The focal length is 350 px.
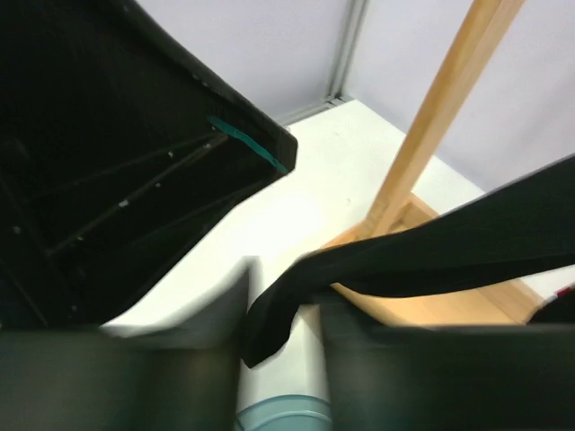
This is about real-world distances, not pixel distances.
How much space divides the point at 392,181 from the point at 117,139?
0.317 m

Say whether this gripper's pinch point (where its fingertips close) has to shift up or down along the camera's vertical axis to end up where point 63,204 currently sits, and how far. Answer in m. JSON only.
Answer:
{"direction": "up", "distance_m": 0.023}

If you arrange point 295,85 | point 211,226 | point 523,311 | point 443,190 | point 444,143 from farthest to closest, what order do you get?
1. point 295,85
2. point 444,143
3. point 443,190
4. point 523,311
5. point 211,226

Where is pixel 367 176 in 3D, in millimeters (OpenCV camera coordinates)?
(140, -68, 600)

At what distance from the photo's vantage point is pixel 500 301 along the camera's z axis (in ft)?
1.494

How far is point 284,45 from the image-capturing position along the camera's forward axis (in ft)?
2.030

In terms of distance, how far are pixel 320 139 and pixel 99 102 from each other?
60.3 centimetres

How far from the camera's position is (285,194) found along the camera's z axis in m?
0.549

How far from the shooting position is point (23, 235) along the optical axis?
0.060 metres

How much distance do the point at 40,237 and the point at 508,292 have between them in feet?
1.671

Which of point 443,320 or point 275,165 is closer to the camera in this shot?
point 275,165

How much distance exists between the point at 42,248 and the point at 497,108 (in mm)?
656

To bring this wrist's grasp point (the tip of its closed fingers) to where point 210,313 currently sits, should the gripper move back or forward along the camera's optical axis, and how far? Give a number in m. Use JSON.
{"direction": "back", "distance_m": 0.062}

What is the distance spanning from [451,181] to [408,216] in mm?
168

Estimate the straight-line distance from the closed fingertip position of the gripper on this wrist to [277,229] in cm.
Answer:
35.4

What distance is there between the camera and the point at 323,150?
628 mm

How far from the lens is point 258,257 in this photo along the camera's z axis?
469 mm

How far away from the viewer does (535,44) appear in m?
0.491

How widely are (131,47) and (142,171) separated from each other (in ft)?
0.080

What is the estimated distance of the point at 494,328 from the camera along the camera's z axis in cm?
3.4

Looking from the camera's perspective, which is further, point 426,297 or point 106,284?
point 426,297

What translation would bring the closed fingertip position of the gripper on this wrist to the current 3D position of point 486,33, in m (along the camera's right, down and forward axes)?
(0.139, -0.145, 0.087)

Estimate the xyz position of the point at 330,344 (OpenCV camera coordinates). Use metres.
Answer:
(0.008, 0.023, 0.064)

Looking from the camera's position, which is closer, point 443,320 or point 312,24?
point 443,320

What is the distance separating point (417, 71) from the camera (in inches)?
24.96

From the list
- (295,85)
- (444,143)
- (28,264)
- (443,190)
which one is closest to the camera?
(28,264)

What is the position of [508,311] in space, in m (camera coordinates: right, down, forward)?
(0.289, 0.123, 0.453)
